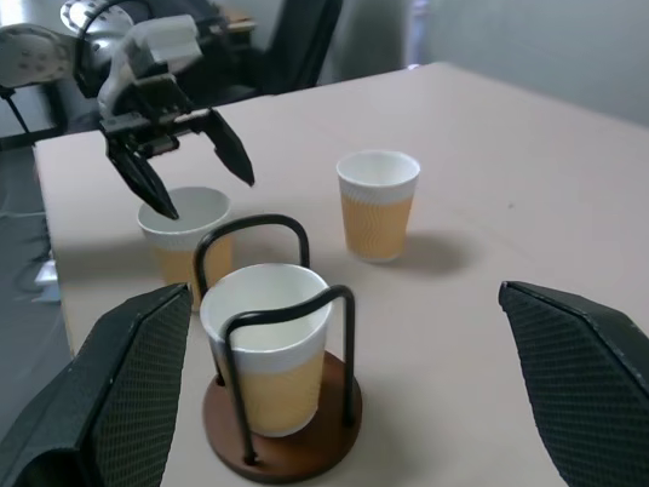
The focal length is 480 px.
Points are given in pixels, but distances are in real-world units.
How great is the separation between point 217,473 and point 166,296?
22.2 cm

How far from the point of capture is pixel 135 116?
0.362 meters

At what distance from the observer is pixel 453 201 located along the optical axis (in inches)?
20.94

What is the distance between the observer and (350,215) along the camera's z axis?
1.400 feet

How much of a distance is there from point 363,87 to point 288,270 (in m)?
0.686

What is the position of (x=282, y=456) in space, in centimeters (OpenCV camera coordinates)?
(-2.4, 12.4, 27.4)

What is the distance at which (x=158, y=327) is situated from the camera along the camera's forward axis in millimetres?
81

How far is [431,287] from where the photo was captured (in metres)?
0.412

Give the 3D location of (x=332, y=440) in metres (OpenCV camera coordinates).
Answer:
(0.005, 0.118, 0.284)

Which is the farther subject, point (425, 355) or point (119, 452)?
point (425, 355)

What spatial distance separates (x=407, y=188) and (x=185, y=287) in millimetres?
325

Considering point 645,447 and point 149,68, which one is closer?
point 645,447

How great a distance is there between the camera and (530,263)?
0.441m

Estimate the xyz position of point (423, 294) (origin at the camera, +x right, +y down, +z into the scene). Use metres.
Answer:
(0.082, 0.043, 0.402)

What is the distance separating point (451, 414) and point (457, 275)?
0.148m

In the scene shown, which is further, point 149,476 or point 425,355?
point 425,355

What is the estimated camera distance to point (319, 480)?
0.270 metres

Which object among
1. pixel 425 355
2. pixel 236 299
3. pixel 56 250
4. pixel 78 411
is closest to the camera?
pixel 78 411

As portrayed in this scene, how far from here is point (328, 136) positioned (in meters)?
0.694

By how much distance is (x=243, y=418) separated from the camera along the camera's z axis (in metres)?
0.250

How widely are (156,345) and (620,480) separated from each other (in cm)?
7.3

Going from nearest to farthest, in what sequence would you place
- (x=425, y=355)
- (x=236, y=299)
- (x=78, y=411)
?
(x=78, y=411), (x=236, y=299), (x=425, y=355)

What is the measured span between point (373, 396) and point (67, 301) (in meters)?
0.274
